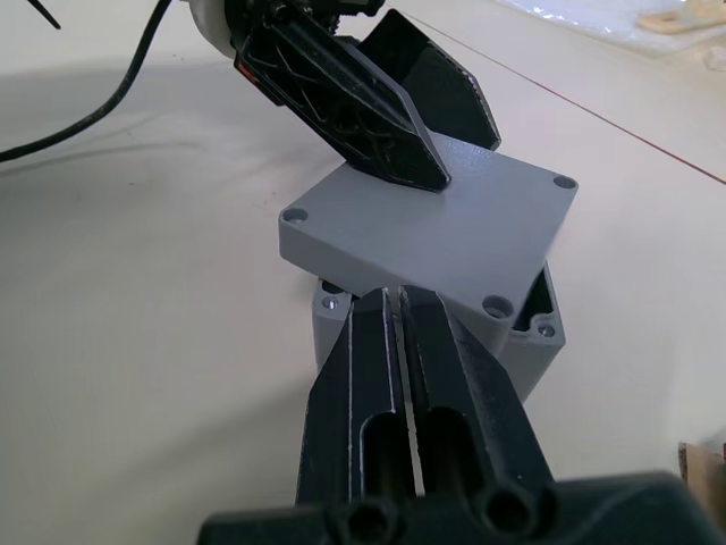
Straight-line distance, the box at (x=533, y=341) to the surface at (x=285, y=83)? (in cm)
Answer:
About 10.6 centimetres.
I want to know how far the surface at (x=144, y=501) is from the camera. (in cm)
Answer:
About 11.4 centimetres.
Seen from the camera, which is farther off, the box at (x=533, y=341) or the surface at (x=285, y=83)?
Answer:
The surface at (x=285, y=83).
